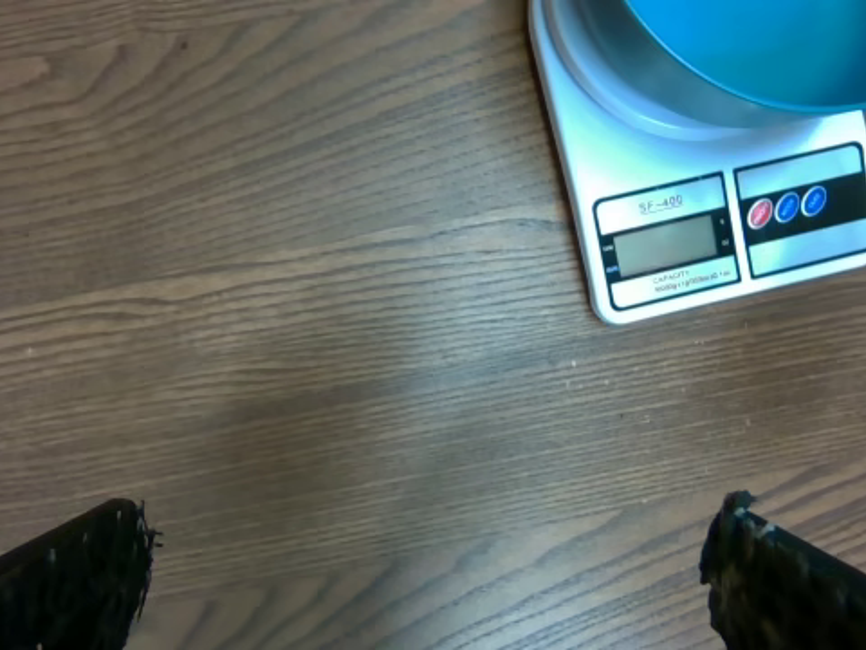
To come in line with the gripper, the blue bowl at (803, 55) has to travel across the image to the left.
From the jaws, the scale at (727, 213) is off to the right as seen in the photo.
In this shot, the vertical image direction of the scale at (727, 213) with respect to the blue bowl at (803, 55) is down.
